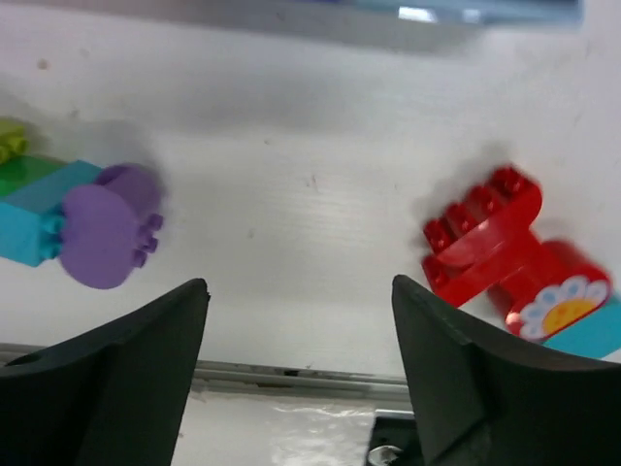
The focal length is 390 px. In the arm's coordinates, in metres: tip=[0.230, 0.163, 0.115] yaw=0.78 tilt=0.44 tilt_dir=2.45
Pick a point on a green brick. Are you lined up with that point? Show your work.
Green brick: at (22, 170)
Spot straight below the gripper: (310, 202)
Offset right in the image: about -0.146 m
Offset up in the image: about 0.030 m
Image right, in the arm's axes = (cos(yaw), sin(yaw)) = (cos(0.78), sin(0.78)) = (0.711, 0.703)
Image up, in the arm's axes = (-sin(yaw), cos(yaw)) = (-0.703, 0.711)
Move = offset right * image right + offset up * image up = -0.146 * (0.711, 0.703) + 0.030 * (-0.703, 0.711) = (-0.125, -0.081) m
Goal = tip + move = (0.230, 0.163) + (-0.125, -0.081) = (0.105, 0.082) m
Distance to move = sqrt((-0.125)^2 + (-0.081)^2) = 0.149 m
Lined up (within 0.02 m)? 0.149 >= 0.02, so no
